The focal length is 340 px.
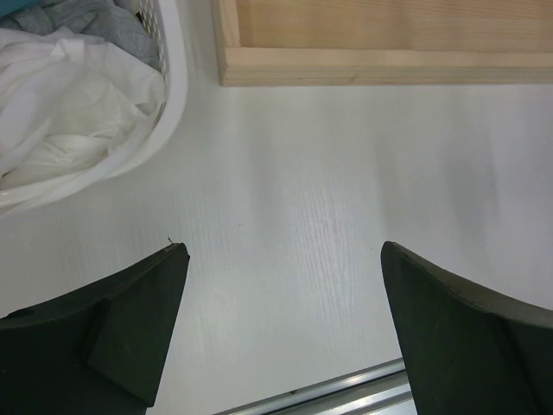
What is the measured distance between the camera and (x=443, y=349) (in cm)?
9.2

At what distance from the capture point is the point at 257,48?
28.0cm

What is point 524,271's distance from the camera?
1.368 ft

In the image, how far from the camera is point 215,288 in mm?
319

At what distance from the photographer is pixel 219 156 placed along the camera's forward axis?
0.32m

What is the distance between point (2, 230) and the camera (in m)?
0.28

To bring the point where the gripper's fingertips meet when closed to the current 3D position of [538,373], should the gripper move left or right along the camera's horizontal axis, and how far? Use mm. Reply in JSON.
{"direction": "right", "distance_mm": 43}

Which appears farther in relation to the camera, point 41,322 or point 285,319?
point 285,319

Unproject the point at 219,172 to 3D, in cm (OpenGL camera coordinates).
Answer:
(-5.9, 3.4, -32.1)

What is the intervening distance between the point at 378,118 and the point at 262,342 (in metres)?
0.26

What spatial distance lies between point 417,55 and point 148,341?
0.33m

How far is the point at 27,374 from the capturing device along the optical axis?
2.39 inches

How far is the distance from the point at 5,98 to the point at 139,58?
99mm

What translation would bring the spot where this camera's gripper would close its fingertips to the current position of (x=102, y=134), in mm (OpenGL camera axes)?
(-117, 67, -69)

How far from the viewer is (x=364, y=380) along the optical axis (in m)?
0.36

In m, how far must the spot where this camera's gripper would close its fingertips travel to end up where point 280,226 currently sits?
0.19

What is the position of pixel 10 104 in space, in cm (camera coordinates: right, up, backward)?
(-14.8, 5.7, -18.3)

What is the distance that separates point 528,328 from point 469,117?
40.2 cm

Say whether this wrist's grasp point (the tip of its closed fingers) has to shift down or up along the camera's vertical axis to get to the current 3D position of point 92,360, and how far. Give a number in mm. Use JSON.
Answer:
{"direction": "down", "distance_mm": 17}

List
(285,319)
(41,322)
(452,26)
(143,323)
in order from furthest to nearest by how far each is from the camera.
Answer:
(452,26), (285,319), (143,323), (41,322)

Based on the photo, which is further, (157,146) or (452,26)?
(452,26)

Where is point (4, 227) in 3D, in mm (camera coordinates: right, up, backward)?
(-228, -16, -276)

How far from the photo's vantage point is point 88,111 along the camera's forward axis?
8.41 inches

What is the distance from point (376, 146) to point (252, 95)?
0.466ft

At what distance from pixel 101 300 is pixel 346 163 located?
0.990ft

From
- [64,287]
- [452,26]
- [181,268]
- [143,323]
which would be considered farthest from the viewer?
[452,26]
